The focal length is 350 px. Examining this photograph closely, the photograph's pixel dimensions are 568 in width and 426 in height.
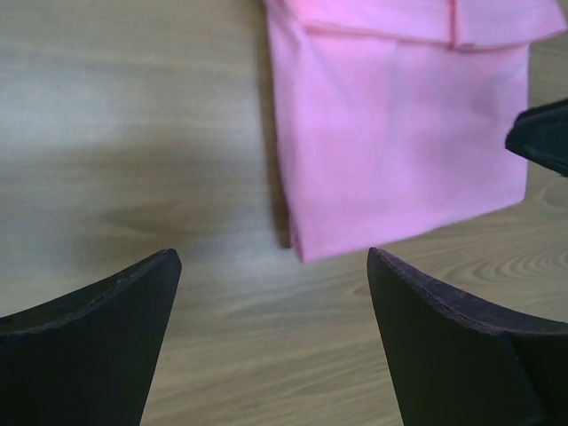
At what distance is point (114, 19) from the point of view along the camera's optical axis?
0.170 meters

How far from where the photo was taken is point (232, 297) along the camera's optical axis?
0.728ft

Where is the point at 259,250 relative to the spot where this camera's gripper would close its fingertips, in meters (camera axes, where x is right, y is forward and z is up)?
(-0.011, 0.074, -0.005)

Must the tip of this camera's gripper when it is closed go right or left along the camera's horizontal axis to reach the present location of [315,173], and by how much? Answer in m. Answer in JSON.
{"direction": "right", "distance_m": 0.023}

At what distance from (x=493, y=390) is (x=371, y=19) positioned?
0.694 feet

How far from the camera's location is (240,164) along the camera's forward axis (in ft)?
0.683

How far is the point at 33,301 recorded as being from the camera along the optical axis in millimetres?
178

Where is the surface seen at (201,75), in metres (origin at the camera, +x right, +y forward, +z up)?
(-0.047, 0.190, 0.078)

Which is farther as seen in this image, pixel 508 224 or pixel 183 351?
pixel 508 224

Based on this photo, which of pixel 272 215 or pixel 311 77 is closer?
pixel 311 77

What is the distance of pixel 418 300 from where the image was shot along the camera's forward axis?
0.096 meters

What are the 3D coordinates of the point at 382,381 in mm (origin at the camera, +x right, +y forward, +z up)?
(81, 289, -137)

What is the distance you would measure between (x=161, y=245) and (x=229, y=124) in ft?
0.262

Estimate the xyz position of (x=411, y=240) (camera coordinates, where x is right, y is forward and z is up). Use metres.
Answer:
(0.099, 0.274, -0.018)

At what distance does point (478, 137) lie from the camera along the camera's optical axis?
0.862ft

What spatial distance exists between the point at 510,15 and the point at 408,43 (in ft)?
0.299

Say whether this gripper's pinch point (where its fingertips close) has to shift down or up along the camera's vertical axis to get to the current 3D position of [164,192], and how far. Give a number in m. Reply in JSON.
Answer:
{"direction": "up", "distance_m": 0.031}

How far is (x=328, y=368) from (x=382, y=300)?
0.156 meters

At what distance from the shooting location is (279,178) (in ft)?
0.721

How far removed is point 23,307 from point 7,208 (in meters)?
0.052

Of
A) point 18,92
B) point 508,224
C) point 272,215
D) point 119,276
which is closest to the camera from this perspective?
point 119,276

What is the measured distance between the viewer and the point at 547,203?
1.097 ft

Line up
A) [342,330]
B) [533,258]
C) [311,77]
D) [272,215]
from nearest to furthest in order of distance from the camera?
1. [311,77]
2. [272,215]
3. [342,330]
4. [533,258]

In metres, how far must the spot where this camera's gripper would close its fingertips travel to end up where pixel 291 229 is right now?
0.069

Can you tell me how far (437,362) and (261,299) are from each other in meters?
0.156

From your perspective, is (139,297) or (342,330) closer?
(139,297)

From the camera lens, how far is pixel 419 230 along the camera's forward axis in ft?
0.818
